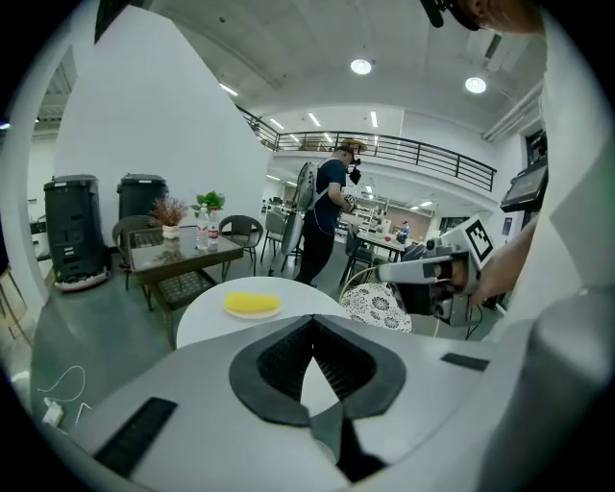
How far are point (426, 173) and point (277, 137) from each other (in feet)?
18.785

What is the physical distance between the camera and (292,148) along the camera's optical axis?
5366 mm

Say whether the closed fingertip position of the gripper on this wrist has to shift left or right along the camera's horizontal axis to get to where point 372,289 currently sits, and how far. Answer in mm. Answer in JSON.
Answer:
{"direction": "right", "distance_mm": 372}

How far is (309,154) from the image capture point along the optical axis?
466.5 cm

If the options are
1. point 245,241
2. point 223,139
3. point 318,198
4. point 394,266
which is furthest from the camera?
point 223,139

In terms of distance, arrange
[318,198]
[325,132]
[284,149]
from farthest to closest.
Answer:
[284,149], [325,132], [318,198]

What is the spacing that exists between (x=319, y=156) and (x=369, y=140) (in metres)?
1.781

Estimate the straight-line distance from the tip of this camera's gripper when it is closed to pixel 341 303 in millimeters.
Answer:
724

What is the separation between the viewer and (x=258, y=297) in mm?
405

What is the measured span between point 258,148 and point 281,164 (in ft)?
9.075

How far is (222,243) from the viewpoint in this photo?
0.863 metres

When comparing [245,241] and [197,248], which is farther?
[245,241]

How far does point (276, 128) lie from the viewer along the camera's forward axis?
210.33 inches

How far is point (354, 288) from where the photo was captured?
83.6cm

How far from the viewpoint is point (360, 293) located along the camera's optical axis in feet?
2.675

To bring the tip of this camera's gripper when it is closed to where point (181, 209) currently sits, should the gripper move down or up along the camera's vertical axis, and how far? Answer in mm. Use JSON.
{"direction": "up", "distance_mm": 281}

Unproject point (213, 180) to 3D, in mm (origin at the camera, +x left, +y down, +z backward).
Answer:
(1760, -1192, -2244)

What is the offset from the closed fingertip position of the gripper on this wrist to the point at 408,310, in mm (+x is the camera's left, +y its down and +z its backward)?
(-154, 55, -89)

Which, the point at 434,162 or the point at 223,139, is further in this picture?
the point at 434,162

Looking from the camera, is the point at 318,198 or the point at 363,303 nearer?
the point at 363,303

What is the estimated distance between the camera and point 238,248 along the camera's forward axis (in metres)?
0.862

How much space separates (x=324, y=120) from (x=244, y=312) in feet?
22.415

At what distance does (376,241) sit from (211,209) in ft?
5.754

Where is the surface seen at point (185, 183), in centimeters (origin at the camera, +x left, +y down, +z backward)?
(198.7, -99.7, -180.1)

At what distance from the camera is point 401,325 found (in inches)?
25.43

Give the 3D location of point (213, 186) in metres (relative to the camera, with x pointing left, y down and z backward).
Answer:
(1.772, -1.076, -2.285)
